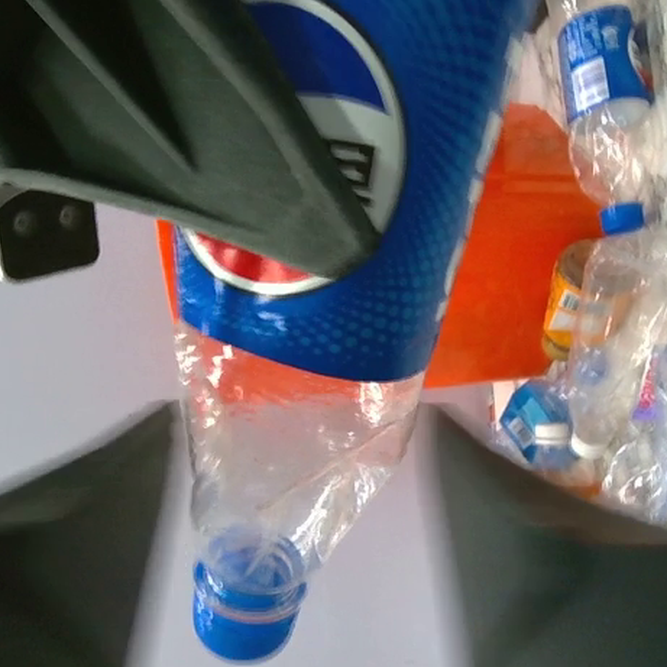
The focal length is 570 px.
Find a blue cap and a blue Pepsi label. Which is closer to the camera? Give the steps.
Blue cap: pixel (248, 596), depth ≈ 14.6 cm
Blue Pepsi label: pixel (602, 45), depth ≈ 42.6 cm
Compare the depths: 14.6 < 42.6
Closer to the camera: blue cap
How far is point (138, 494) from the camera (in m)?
0.120
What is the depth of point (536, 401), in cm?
57.4
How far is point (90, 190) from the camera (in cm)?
11.4
